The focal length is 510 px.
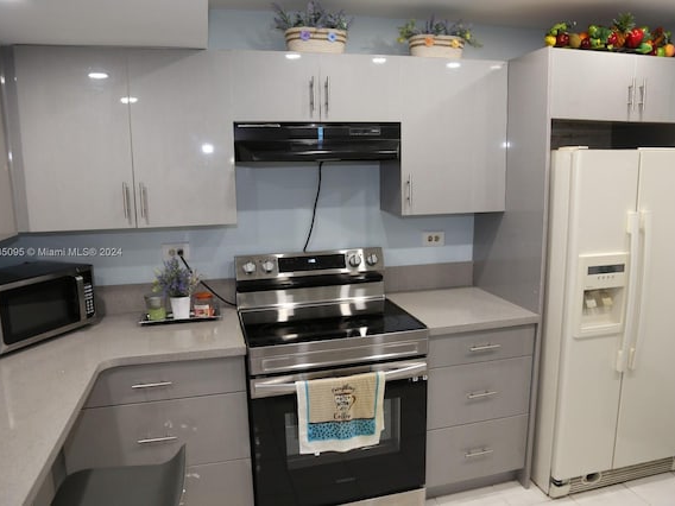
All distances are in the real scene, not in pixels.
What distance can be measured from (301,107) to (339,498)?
5.65 ft

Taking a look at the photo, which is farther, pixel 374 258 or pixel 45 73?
pixel 374 258

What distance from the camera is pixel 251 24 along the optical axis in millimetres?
2445

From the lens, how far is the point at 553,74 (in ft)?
7.22

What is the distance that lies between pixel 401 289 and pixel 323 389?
3.10 ft

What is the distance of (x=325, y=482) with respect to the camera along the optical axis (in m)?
2.20

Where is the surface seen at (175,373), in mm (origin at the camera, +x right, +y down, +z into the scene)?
(-633, 471, 2013)

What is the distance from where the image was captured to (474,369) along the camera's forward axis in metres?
2.36

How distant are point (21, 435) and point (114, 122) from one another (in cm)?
126

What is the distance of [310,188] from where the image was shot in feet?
8.69

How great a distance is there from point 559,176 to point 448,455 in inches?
54.3

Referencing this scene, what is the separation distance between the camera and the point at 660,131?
2.71 metres

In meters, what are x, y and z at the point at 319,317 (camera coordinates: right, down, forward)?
(-0.09, 0.31, 2.45)

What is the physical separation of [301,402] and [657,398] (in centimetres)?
176

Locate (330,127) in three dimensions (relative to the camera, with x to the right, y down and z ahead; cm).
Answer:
(-3, -55, 226)

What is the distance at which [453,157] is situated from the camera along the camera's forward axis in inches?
96.6

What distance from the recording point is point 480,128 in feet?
8.09

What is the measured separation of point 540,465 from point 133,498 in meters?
1.92

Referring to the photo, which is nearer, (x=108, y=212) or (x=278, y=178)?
(x=108, y=212)

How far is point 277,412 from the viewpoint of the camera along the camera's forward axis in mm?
2075
